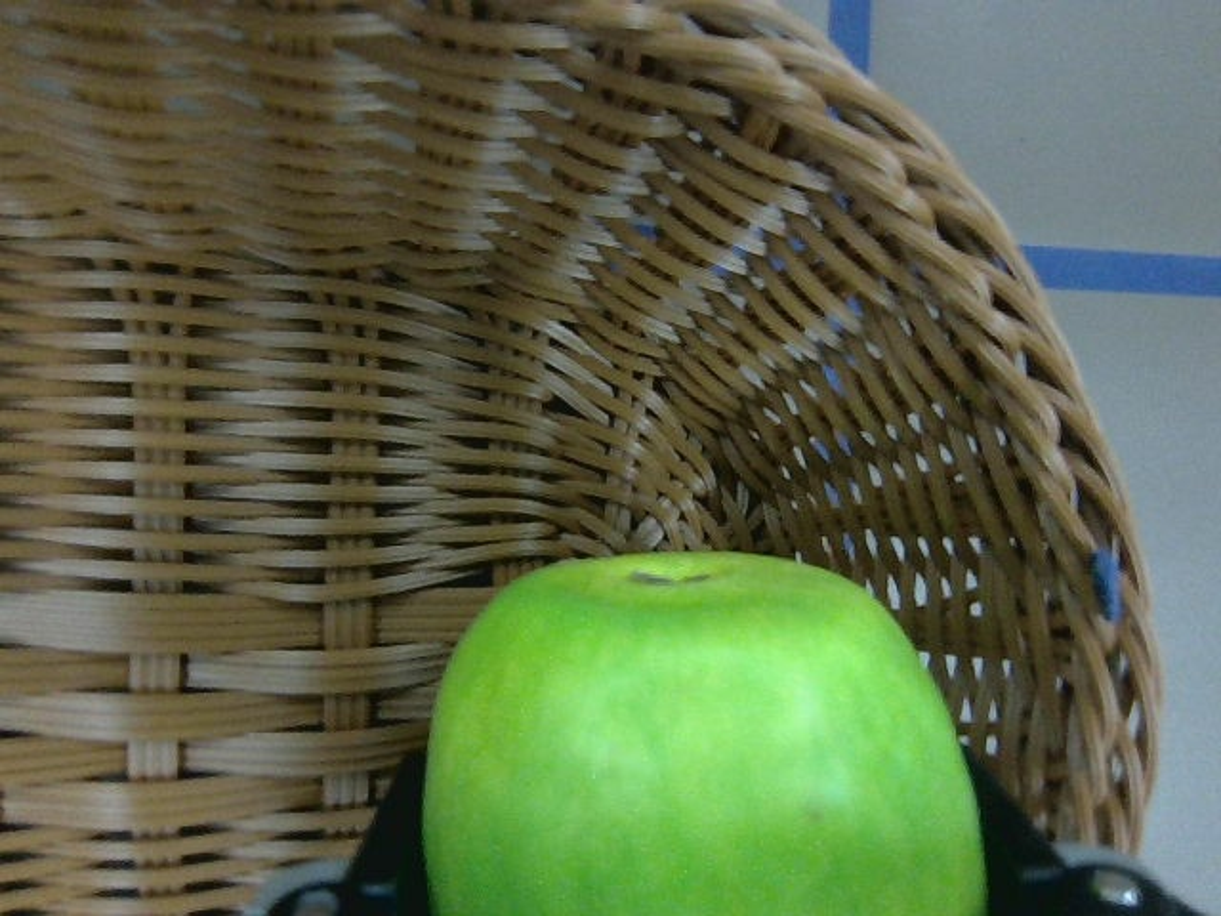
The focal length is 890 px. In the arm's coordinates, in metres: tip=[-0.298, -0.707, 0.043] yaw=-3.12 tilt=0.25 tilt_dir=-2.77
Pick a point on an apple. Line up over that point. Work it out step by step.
Apple: at (676, 733)
Where the gripper would land: (637, 724)
Gap right in the picture ≈ -0.014 m, ignoring height (the point only appears right of the landing spot because of the viewpoint)
Gap up in the picture ≈ 0.022 m
Picture right, in the arm's axes = (cos(yaw), sin(yaw)) = (cos(-3.12), sin(-3.12)) = (-1.000, -0.022)
Picture up, in the arm's axes = (-sin(yaw), cos(yaw)) = (0.022, -1.000)
Move = gap right · picture right + gap up · picture up = -0.014 · (-1.000, -0.022) + 0.022 · (0.022, -1.000) = (0.014, -0.022) m
Goal = tip + move = (-0.298, -0.707) + (0.014, -0.022) = (-0.284, -0.729) m
Distance to move = √(0.014² + (-0.022)²) = 0.026 m
Lined up before the move (within 0.02 m)? 0.026 ≥ 0.02, so no
